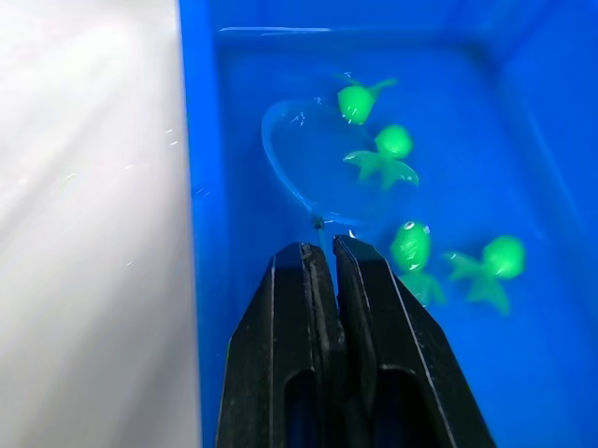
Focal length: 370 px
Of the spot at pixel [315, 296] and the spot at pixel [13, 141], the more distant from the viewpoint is the spot at pixel [13, 141].
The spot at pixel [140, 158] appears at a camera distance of 194 mm.
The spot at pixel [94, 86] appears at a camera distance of 207 mm.
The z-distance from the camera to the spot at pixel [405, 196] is 179 mm.
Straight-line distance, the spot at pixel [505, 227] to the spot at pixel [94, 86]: 236 mm.
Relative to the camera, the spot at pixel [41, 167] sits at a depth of 185 mm.
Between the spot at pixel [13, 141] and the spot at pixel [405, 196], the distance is 203 mm.
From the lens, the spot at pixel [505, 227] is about 182 mm away.
